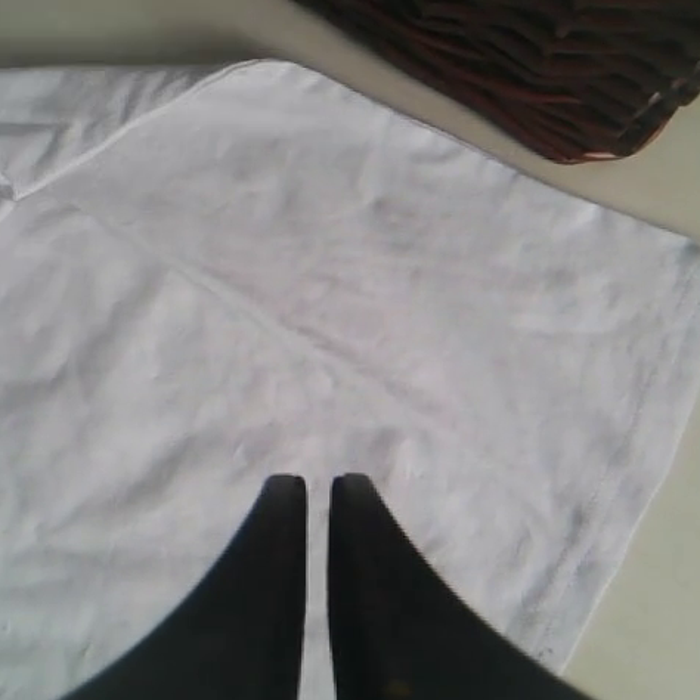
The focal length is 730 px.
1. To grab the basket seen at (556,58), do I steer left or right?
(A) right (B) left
A
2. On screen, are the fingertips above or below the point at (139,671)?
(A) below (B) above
B
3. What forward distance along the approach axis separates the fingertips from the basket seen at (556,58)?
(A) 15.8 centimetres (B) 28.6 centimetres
A
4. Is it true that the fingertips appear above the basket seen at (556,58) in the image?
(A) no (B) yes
A
